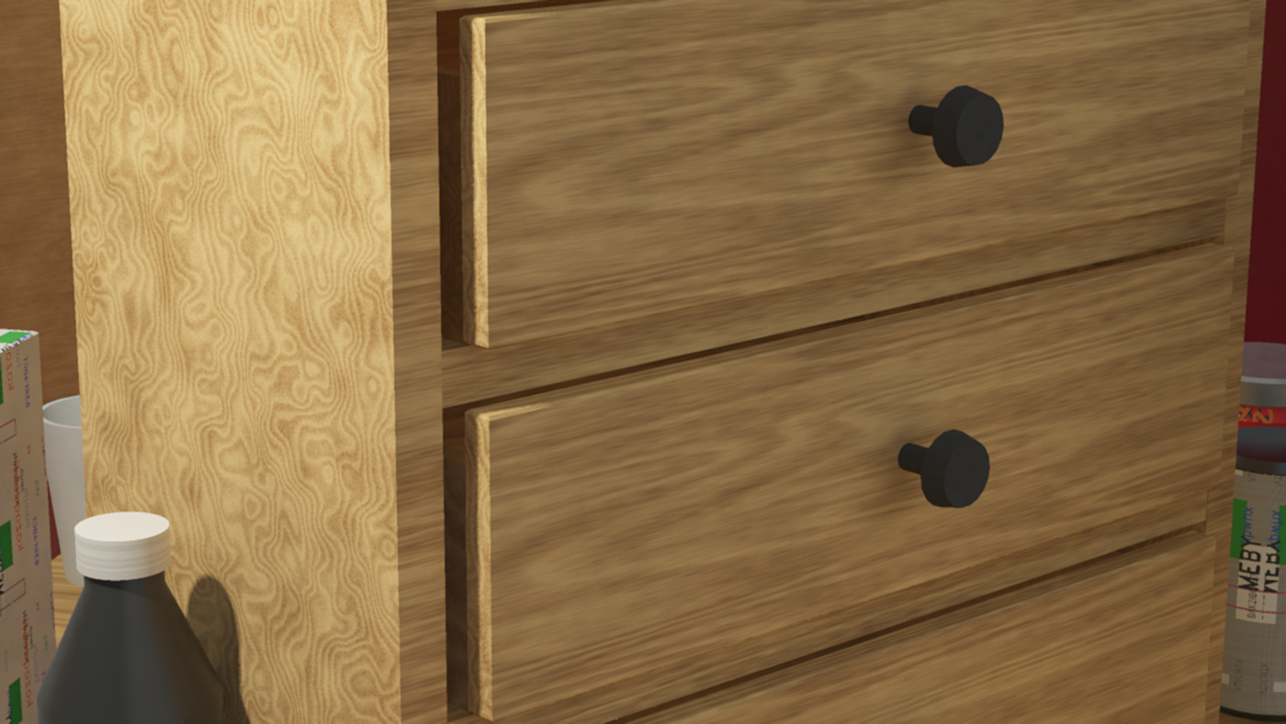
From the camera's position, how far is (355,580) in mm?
807

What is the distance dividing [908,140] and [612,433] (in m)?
0.15

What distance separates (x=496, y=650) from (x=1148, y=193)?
1.091 ft

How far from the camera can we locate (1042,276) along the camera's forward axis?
1091 mm

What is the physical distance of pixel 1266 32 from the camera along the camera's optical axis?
153.3 cm

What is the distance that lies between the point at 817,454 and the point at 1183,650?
249mm

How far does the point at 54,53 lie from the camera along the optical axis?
14.371ft

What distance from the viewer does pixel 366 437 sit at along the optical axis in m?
0.79

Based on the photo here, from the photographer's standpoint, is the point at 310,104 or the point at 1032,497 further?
the point at 1032,497

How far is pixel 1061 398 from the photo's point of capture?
0.97 metres

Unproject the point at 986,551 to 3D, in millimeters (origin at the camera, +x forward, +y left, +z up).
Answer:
(959, -126, -70)

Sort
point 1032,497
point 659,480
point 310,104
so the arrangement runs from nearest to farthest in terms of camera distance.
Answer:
1. point 310,104
2. point 659,480
3. point 1032,497

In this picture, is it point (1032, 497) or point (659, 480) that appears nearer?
point (659, 480)

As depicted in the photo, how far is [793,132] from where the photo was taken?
849mm

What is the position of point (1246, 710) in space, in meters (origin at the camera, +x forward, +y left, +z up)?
(1.172, -0.272, -0.157)

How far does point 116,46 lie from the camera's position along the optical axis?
2.825 feet

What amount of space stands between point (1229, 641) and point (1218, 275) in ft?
0.72

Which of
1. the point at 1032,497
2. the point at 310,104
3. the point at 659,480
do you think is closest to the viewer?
the point at 310,104

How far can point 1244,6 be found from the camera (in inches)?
39.38

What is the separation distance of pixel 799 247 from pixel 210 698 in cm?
24.3

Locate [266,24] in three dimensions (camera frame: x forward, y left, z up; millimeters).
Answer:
(792, 115, 103)

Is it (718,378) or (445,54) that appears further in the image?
(445,54)

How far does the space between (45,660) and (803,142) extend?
1.300ft
